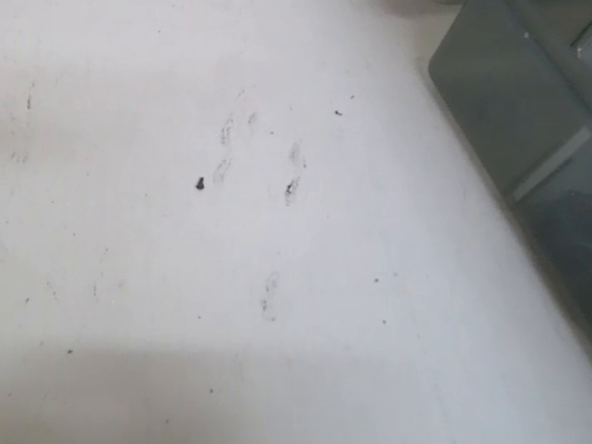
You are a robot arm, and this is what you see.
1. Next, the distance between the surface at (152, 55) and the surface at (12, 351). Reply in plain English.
That's roughly 0.122 m.
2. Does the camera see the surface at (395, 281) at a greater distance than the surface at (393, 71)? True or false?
false
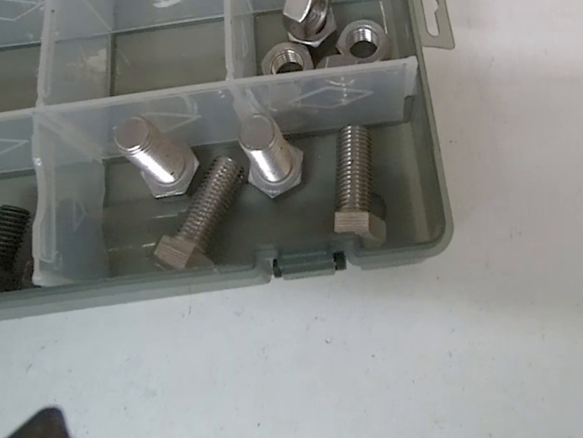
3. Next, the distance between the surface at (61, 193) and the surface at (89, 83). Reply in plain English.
That's roughly 0.059 m.
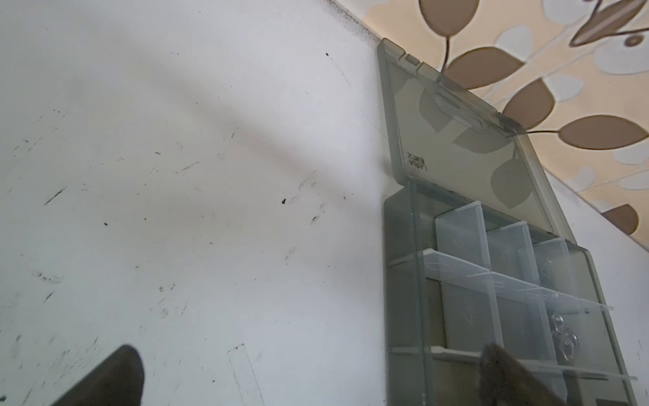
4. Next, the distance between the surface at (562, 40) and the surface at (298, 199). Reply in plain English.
That's roughly 0.403 m.
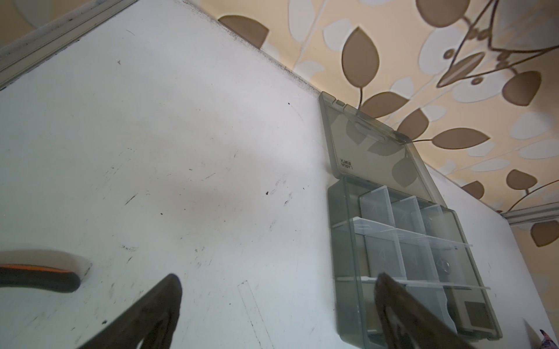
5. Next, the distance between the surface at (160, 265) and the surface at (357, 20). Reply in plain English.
That's roughly 0.463 m.
